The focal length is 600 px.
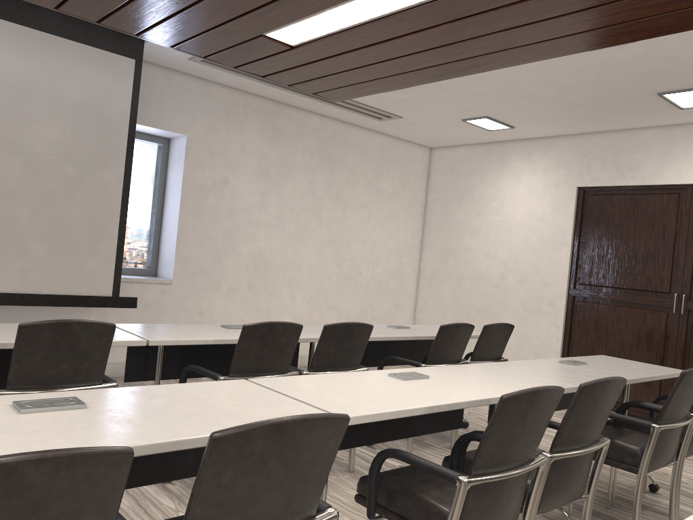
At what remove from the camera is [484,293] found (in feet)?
24.3

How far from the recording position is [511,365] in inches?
133

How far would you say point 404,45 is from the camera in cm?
322

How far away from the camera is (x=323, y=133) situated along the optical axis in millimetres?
6985

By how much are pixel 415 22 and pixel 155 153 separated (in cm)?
392

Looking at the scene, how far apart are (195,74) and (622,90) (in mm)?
3877

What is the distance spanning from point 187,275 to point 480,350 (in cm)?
305

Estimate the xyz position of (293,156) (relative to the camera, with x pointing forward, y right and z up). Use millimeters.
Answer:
(6726, -595, 1167)

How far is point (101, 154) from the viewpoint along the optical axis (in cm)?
473

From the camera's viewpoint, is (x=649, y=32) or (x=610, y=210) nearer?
(x=649, y=32)

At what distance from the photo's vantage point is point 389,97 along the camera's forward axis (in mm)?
5959

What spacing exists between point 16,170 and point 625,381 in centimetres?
416

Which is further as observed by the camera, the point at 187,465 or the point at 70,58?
the point at 70,58

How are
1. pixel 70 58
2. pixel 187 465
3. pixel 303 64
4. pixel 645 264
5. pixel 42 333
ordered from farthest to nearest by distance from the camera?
pixel 645 264 → pixel 70 58 → pixel 303 64 → pixel 42 333 → pixel 187 465

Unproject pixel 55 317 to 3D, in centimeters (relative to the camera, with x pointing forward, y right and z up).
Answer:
(518, -251, -49)

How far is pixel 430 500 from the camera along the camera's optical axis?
205cm

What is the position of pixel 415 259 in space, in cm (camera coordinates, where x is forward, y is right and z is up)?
(818, 94, 1)

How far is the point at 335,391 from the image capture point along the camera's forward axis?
228cm

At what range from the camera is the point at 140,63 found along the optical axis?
4883mm

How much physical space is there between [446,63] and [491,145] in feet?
13.9

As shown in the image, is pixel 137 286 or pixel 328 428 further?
pixel 137 286

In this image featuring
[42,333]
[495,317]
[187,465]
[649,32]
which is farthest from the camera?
[495,317]

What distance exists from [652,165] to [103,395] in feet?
19.1
